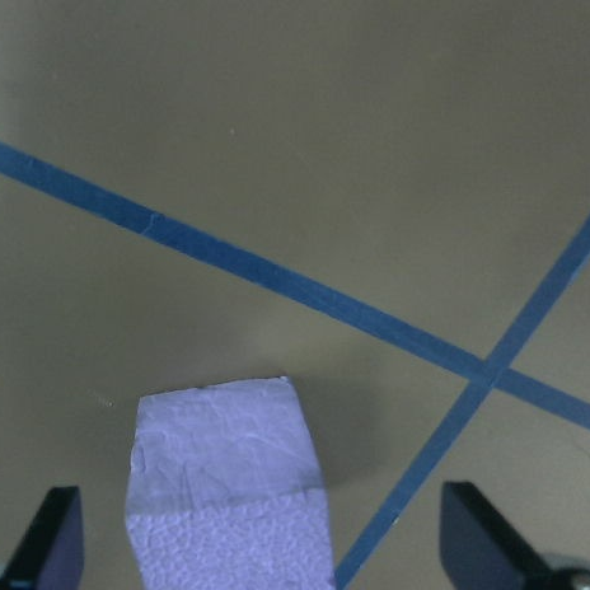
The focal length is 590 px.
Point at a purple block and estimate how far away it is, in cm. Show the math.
Location: (228, 488)
Edge pixels: (126, 497), (323, 481)
Size in the image = sqrt((323 - 126)^2 + (497 - 481)^2) = 198 px
Physical size: about 5.9 cm
Depth = focal length * physical size / size in the image = 590 * 5.9 / 198 = 17.6 cm
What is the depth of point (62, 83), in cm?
18.8
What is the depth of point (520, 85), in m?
0.190
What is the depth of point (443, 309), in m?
0.218
